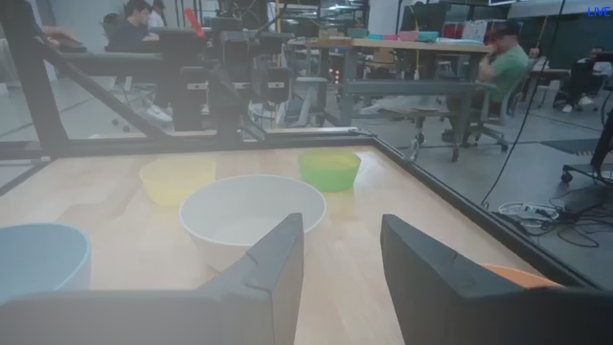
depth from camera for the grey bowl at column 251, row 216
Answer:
44 cm
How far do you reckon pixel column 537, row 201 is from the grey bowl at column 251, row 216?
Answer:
243 cm
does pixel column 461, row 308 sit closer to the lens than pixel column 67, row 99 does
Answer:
yes
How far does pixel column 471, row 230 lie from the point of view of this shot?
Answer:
45 cm
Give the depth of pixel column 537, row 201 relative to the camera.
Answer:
218 cm
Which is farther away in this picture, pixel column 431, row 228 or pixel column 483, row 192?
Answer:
pixel column 483, row 192
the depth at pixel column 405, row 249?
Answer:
8 cm
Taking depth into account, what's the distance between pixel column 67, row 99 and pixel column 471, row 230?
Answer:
473 cm
